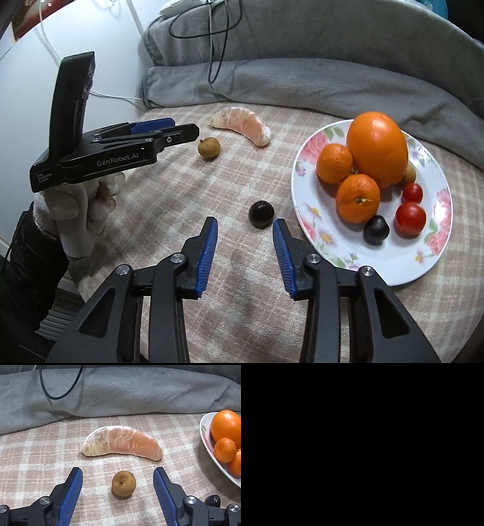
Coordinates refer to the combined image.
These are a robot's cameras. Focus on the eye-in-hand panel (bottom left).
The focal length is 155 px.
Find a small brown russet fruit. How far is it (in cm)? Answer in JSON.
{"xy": [123, 484], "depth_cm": 15.0}
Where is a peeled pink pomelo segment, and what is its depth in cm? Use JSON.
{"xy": [122, 443], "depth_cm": 20.3}
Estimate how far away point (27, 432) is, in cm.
20.8
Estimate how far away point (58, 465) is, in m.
0.179
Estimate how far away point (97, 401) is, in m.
0.237
